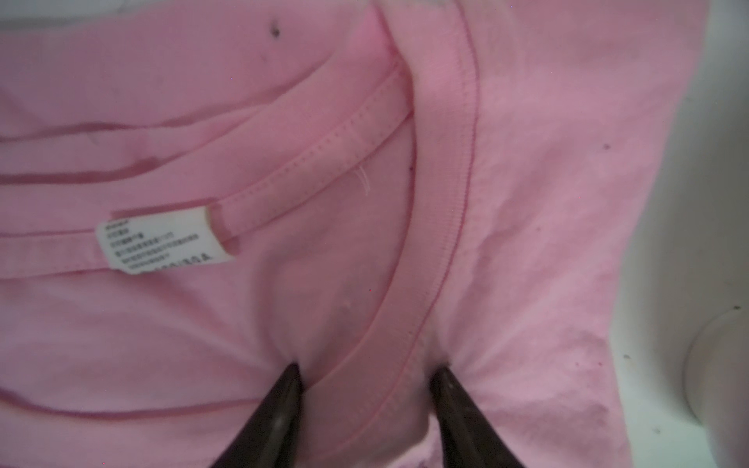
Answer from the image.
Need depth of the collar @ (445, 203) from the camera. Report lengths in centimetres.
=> 8.0
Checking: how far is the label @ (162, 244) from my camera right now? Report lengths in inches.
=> 3.1
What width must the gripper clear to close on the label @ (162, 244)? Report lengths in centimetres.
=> 1.6
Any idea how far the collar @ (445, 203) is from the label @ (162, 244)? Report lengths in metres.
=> 0.086
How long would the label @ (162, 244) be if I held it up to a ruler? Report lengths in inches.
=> 1.3
